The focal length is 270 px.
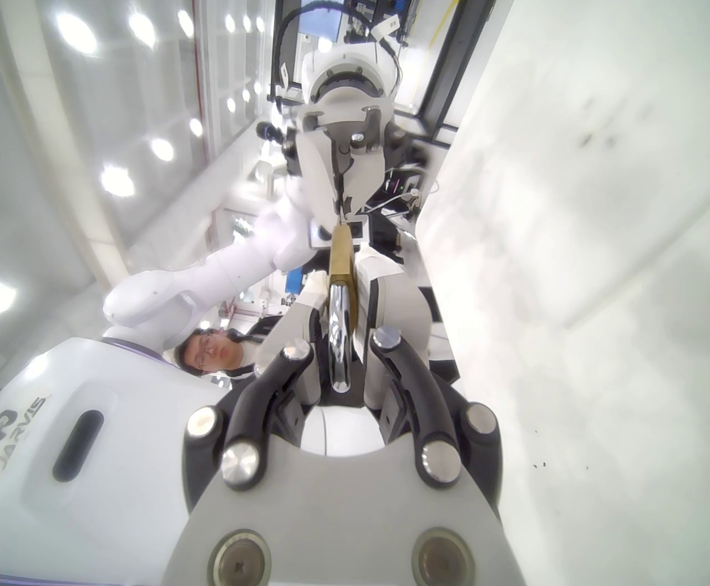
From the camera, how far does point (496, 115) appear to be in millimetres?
345

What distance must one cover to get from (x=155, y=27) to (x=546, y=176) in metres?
5.504

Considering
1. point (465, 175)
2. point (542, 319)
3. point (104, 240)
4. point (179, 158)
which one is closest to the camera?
point (542, 319)

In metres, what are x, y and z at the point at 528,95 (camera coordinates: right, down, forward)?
(0.196, -0.208, 0.285)

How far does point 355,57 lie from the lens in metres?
0.230

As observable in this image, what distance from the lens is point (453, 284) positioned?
0.384 m

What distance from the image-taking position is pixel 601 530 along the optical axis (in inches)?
5.70

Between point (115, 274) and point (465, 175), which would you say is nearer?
point (465, 175)

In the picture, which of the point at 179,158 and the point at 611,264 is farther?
the point at 179,158

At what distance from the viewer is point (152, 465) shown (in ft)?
0.857

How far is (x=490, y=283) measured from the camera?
0.994ft

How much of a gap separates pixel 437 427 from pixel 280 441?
0.127ft

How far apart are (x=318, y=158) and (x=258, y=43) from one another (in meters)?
6.538

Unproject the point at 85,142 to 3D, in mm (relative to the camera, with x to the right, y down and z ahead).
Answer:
(-3366, -1755, 3092)

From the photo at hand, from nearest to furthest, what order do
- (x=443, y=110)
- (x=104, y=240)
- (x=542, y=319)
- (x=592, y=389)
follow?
1. (x=592, y=389)
2. (x=542, y=319)
3. (x=443, y=110)
4. (x=104, y=240)

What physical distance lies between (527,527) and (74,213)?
16.442ft

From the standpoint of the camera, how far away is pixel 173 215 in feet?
14.814

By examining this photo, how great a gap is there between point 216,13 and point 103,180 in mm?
3223

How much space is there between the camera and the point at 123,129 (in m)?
3.475

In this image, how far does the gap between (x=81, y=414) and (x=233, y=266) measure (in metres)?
0.279

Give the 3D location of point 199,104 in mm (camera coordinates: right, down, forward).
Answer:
(-2669, -3076, 4464)

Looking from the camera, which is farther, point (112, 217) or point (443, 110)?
point (112, 217)

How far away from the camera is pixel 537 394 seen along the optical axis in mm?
217
